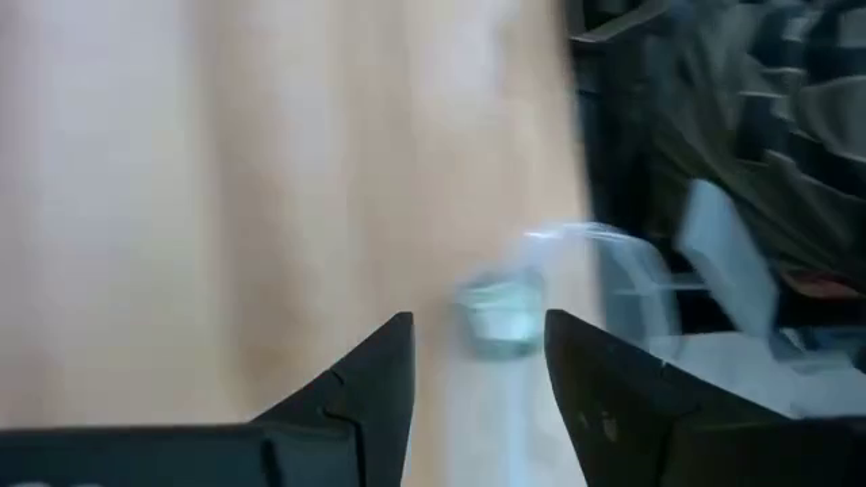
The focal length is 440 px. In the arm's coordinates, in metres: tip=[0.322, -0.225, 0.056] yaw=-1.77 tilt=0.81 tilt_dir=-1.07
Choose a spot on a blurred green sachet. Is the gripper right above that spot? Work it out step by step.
Blurred green sachet: at (498, 314)
Going straight down, the gripper lands at: (355, 319)
Gap right in the image ≈ 0.072 m
Gap up in the image ≈ 0.001 m
Image right, in the arm's axes = (cos(yaw), sin(yaw)) = (cos(-1.77), sin(-1.77)) = (-0.198, -0.980)
Image up, in the arm's axes = (-sin(yaw), cos(yaw)) = (0.980, -0.198)
Move = gap right · image right + gap up · image up = 0.072 · (-0.198, -0.980) + 0.001 · (0.980, -0.198) = (-0.013, -0.071) m
Goal = tip + move = (0.322, -0.225) + (-0.013, -0.071) = (0.309, -0.296) m
Distance to move = √((-0.013)² + (-0.071)²) = 0.072 m
Lined up (within 0.02 m)? 0.072 ≥ 0.02, so no
